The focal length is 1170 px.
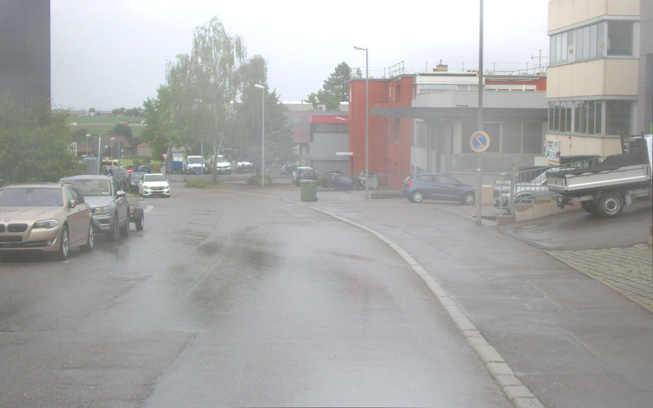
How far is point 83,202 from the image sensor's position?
901 inches

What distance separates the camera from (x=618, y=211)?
29617 millimetres

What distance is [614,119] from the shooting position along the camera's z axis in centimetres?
4813

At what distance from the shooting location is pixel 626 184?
29613mm

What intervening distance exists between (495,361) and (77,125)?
31.3 m

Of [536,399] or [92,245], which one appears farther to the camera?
[92,245]

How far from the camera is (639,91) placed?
4795 centimetres

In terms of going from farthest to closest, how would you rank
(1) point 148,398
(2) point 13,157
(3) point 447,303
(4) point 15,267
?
(2) point 13,157, (4) point 15,267, (3) point 447,303, (1) point 148,398

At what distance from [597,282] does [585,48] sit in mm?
38839

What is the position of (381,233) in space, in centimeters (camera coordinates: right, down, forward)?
(143, 85, 2943)

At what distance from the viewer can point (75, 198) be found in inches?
900

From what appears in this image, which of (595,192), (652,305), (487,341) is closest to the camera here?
(487,341)

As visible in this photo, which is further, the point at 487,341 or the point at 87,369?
the point at 487,341

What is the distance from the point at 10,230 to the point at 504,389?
14475 millimetres

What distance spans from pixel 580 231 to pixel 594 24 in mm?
25733

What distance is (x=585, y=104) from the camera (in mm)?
52700

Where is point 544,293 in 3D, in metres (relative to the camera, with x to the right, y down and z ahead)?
(2.73, 1.15, 14.45)

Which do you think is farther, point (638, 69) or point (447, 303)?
point (638, 69)

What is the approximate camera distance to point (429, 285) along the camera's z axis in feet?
53.8

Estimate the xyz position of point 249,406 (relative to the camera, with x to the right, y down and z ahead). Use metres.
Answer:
(-0.50, 1.36, 7.71)

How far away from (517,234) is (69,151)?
1607 centimetres

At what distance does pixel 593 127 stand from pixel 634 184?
74.6 feet

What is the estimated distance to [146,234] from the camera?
3048 cm
